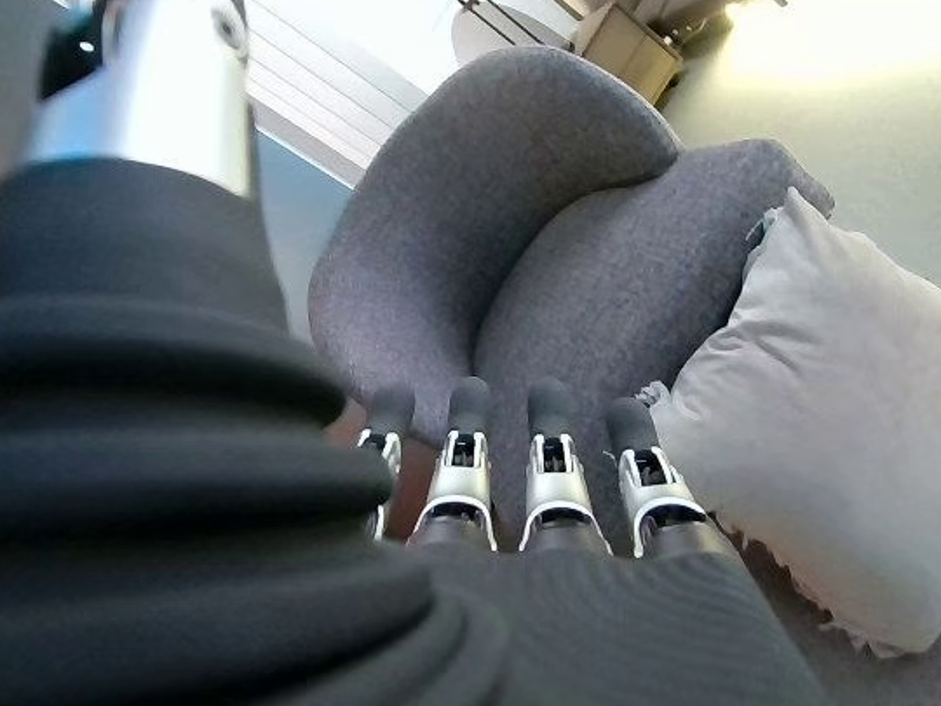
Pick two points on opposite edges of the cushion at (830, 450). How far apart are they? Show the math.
Real span ≈ 35.7 cm
Opposite edges: (769, 548), (935, 286)
Span in the image = √((935 - 769)² + (548 - 286)²) = 310 px
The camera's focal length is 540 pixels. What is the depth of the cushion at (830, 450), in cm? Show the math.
Depth = focal length · real span / span in the image = 540 · 35.7 / 310 = 62.2 cm
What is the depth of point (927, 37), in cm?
112.4
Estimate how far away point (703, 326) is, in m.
0.74
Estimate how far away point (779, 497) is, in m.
0.61
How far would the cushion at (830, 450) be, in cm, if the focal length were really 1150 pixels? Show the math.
Depth = focal length · real span / span in the image = 1150 · 35.7 / 310 = 132.4 cm
